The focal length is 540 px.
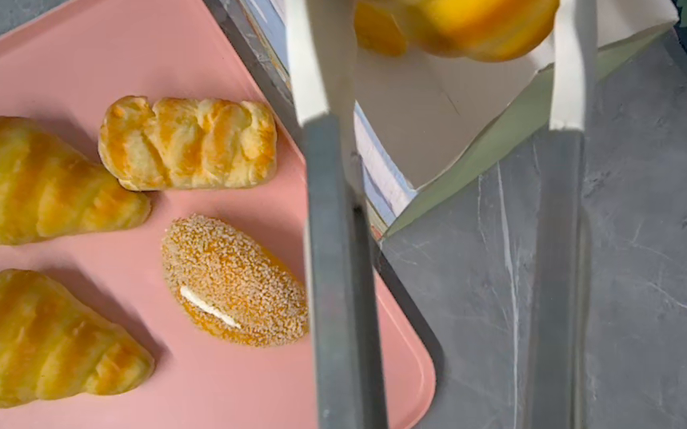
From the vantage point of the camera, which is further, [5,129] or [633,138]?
[633,138]

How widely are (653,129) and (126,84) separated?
16.95 inches

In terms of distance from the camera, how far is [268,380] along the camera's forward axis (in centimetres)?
41.5

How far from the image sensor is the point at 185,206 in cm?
42.7

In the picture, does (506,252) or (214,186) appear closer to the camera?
(214,186)

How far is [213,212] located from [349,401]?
364mm

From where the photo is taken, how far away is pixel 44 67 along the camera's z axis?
0.438 metres

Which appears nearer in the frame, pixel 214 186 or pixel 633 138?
pixel 214 186

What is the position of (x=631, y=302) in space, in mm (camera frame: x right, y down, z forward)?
(244, 70, 421)

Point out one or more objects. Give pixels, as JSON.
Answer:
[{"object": "yellow scrap", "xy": [381, 27]}]

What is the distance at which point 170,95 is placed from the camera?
1.424ft

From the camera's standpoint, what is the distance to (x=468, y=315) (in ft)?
1.379

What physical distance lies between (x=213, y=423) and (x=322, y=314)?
364mm

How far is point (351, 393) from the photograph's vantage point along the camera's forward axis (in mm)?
76

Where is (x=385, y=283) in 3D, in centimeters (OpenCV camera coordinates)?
(3.7, 5.0, 42.4)

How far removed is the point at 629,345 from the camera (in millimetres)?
417

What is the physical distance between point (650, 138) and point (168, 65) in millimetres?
401

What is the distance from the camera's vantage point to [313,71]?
9.5 cm
